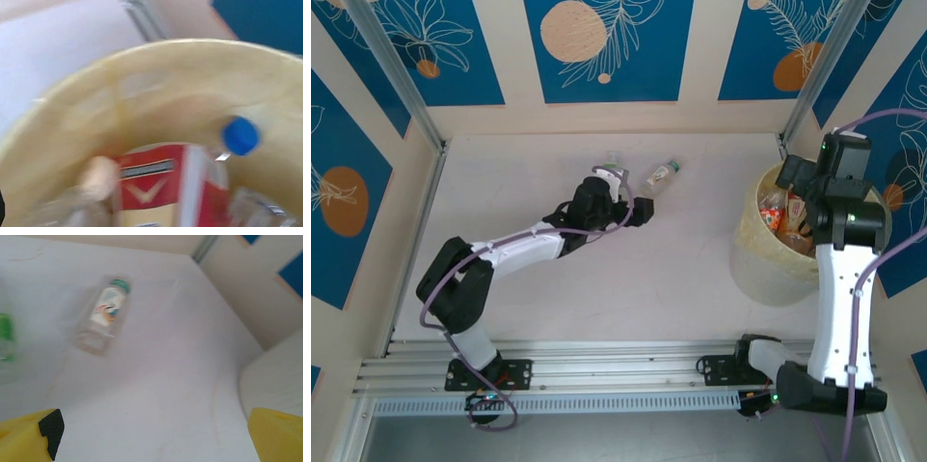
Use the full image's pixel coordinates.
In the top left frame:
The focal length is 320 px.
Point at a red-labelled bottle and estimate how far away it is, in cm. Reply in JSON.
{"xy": [159, 215], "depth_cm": 18.1}
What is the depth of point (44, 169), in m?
0.217
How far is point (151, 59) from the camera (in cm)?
22.2
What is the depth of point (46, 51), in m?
0.576
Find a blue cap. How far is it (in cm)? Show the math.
Position in the image: (240, 135)
Endpoints: (228, 123), (253, 149)
Size in pixels = √((253 − 228)² + (149 − 123)²) = 36 px
True size ≈ 2.9 cm
Distance from the camera = focal length × true size / size in pixels = 320 × 2.9 / 36 = 25.8 cm
